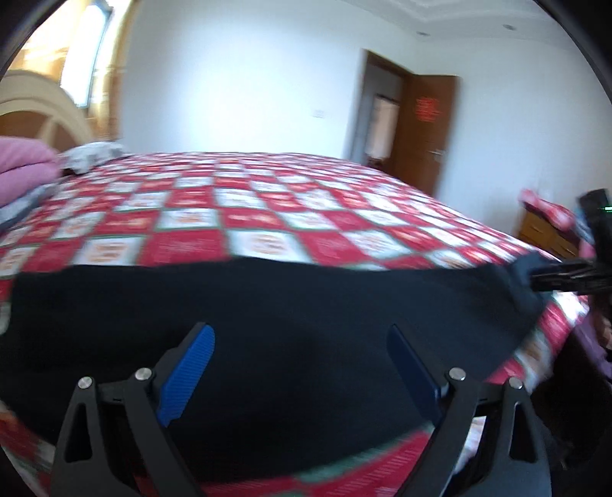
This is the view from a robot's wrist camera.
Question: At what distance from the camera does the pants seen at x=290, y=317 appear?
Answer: 16.6 cm.

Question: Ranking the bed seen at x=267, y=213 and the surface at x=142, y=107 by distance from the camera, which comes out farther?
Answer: The surface at x=142, y=107.

